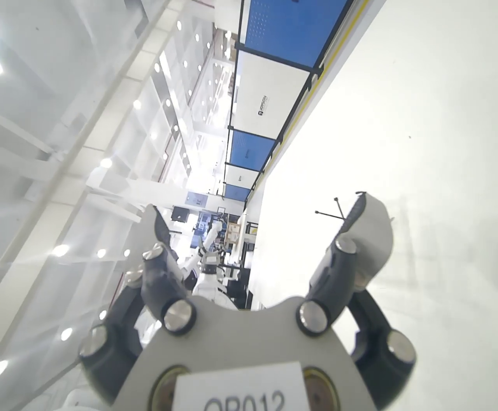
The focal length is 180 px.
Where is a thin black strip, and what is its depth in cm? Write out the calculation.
Pixel: (239, 46)
Endpoints: (235, 44), (318, 72)
Apparent span = sqrt((318 - 235)^2 + (72 - 44)^2) = 88 px
Real span ≈ 107.5 cm
Distance from the camera = focal length * real span / apparent span = 180 * 107.5 / 88 = 219.9 cm
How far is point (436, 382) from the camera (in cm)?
13.2
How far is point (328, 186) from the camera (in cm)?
35.7
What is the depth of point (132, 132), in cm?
556.9
